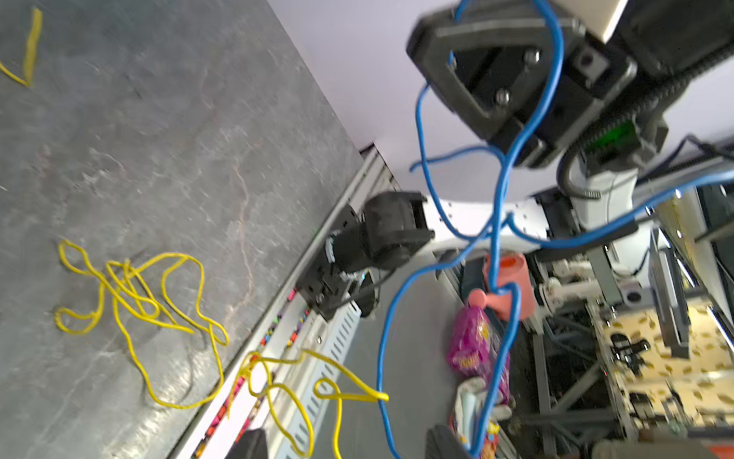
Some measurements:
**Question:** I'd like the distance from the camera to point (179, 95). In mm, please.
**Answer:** Estimated at 389 millimetres.

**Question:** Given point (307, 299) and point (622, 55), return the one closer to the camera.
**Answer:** It's point (622, 55).

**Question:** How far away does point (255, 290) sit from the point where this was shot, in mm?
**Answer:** Depth: 385 millimetres.

